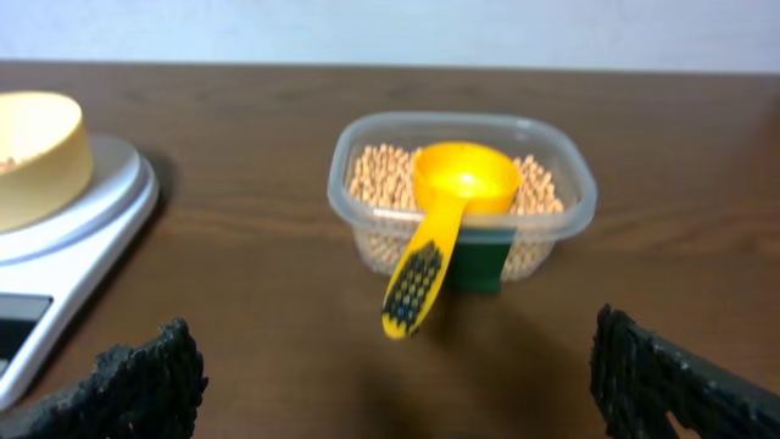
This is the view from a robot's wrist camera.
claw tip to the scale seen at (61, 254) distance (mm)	265
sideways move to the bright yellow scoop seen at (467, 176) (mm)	51 right
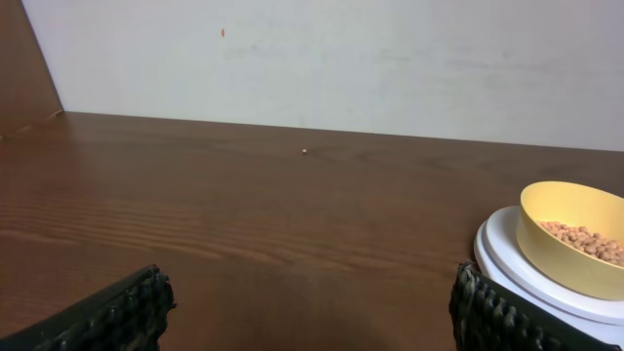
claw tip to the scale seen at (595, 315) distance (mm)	275
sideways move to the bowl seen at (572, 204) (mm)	258 right
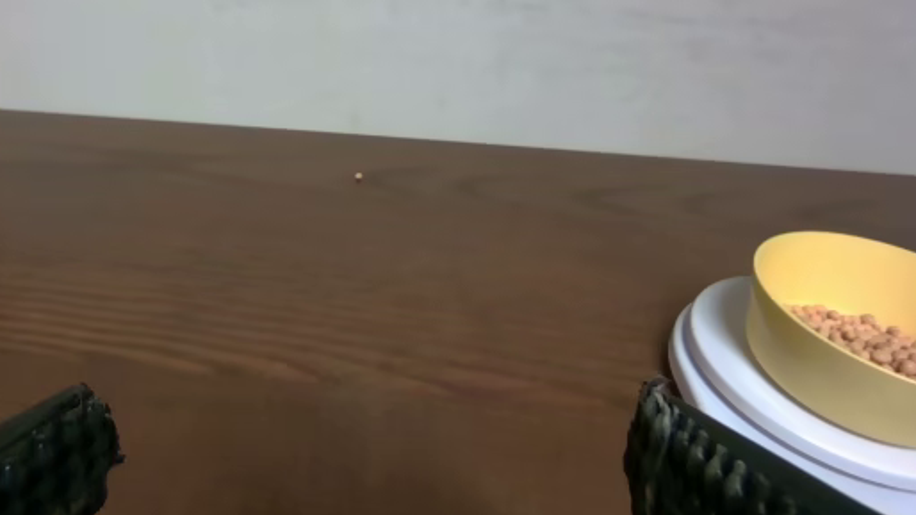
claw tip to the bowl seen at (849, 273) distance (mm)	337
